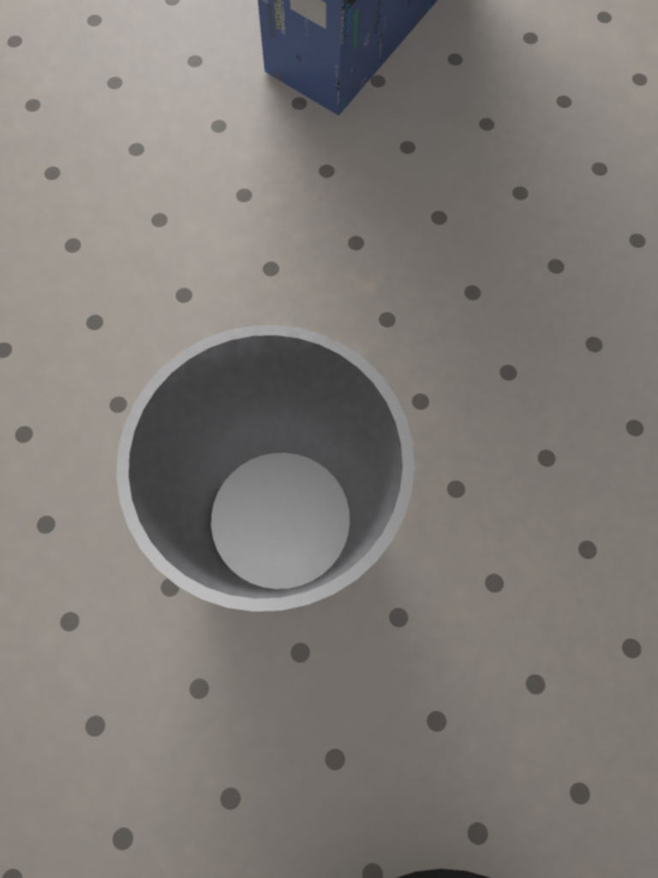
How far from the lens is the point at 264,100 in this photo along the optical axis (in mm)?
329

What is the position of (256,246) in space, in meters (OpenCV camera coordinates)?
(-0.028, -0.074, 0.308)

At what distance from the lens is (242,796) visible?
249mm

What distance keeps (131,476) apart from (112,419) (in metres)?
0.088

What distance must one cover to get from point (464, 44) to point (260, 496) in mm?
212

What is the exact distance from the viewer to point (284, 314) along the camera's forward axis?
11.78 inches

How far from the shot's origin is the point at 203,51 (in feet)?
1.103

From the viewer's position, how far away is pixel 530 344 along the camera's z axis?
11.66 inches

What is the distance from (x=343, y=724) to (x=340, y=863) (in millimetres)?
40

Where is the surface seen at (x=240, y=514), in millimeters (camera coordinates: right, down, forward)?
(-30, 25, 272)

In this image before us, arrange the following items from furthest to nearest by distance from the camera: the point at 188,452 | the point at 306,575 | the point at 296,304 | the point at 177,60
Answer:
the point at 177,60
the point at 296,304
the point at 306,575
the point at 188,452

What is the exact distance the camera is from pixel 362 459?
0.243m

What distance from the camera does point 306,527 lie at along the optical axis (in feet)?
0.888

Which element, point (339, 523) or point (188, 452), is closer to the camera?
point (188, 452)

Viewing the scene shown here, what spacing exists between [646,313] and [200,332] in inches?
6.54

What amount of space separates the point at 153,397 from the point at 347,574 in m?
0.068

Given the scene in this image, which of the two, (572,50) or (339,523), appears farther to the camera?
(572,50)

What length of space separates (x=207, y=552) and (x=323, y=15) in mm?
191

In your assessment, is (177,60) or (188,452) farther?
(177,60)

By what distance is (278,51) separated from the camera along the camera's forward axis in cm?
31.5

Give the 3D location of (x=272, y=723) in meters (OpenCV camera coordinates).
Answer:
(-0.018, 0.090, 0.256)

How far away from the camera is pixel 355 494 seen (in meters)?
0.261

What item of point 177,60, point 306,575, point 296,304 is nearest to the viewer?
point 306,575
